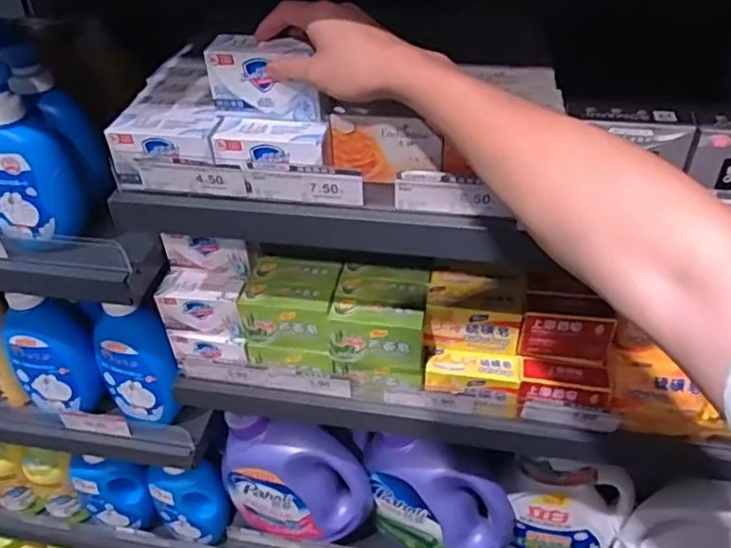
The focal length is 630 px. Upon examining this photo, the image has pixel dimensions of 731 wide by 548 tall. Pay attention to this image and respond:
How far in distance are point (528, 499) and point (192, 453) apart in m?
0.474

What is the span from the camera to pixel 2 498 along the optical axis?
1077 millimetres

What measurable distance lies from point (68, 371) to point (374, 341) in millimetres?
449

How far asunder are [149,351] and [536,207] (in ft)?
1.925

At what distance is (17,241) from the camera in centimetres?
65.5

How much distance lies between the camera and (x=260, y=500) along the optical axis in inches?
36.73

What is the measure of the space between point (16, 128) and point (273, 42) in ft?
0.904

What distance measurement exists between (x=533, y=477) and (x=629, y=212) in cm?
63.2

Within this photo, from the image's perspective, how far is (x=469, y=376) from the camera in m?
0.673

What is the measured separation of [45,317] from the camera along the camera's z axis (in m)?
0.788

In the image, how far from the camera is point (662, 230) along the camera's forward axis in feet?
1.033

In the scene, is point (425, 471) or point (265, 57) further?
point (425, 471)

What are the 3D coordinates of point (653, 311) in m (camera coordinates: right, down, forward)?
(0.145, 0.019, 0.323)

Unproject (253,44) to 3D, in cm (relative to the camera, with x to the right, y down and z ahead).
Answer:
(-9.6, -19.6, 53.3)

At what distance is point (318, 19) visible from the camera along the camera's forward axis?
0.468m

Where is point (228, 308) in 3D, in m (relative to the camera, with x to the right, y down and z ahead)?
(-0.152, 0.038, 0.692)

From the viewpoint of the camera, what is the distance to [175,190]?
0.573 meters

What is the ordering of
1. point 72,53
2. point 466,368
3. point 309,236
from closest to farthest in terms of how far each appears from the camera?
point 309,236 → point 466,368 → point 72,53

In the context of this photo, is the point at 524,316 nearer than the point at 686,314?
No

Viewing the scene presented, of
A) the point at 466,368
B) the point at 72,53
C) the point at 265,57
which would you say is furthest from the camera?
the point at 72,53

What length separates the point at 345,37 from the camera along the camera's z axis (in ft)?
1.501

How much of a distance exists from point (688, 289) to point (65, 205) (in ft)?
1.914

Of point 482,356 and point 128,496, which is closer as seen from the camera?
point 482,356
